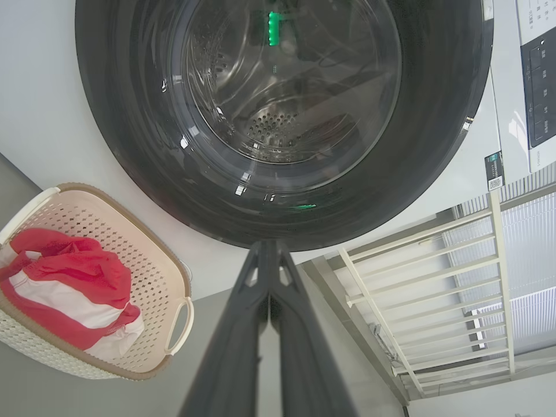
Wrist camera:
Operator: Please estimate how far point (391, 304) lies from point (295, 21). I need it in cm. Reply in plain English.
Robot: The distance from point (391, 304) to point (295, 21) is 189.0 cm.
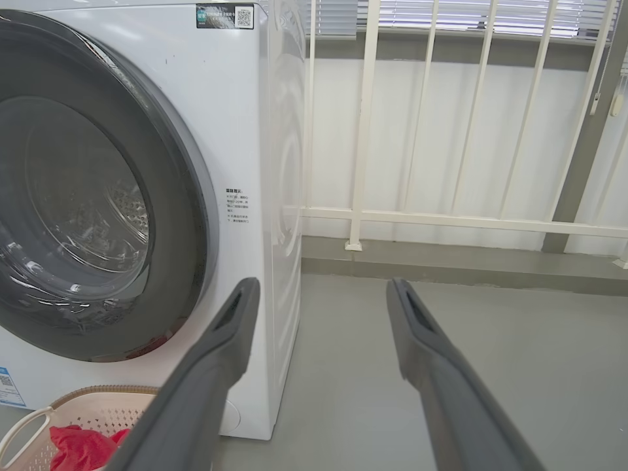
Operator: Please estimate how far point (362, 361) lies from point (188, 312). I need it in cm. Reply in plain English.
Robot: The distance from point (362, 361) to point (188, 312) is 50.2 cm.
